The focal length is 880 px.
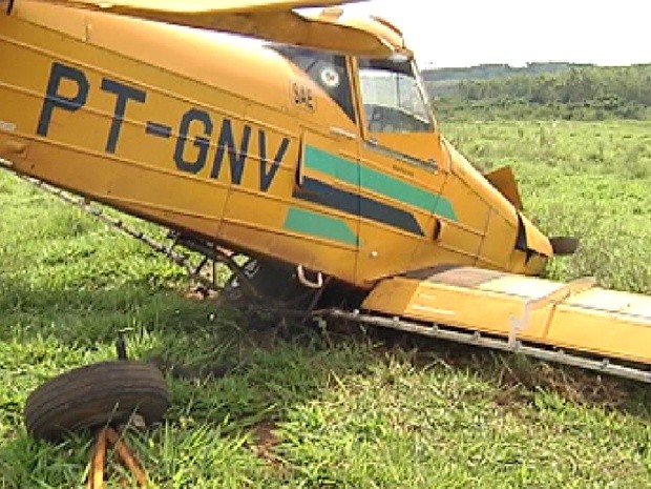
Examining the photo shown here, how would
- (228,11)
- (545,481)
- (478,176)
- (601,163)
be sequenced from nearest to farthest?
(228,11), (545,481), (478,176), (601,163)

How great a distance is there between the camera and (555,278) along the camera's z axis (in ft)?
28.1

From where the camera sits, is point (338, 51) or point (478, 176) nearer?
point (338, 51)

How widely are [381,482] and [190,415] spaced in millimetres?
1220

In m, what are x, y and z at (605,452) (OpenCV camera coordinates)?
(1.44, 1.07, 4.54)

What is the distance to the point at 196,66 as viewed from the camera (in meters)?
5.09

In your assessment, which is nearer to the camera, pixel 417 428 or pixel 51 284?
pixel 417 428

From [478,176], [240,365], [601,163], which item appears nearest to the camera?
[240,365]

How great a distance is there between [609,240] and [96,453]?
7158 mm

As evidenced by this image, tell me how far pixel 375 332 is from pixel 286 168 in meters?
1.44

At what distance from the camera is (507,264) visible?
774 cm

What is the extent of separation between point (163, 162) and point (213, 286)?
1766 mm

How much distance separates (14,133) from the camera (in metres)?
4.40

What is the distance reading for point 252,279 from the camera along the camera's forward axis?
6457mm

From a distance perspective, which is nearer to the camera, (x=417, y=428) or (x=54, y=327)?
(x=417, y=428)

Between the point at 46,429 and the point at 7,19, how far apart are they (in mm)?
1966

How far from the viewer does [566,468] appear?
4344 mm

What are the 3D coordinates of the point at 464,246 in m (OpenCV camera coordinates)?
(1.12, 0.02, 7.11)

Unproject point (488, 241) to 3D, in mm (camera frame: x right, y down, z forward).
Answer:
(1366, -26, 7379)

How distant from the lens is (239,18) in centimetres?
375

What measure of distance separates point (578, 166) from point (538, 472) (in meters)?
21.7

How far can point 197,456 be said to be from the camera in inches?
167

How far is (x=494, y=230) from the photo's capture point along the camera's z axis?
7422mm
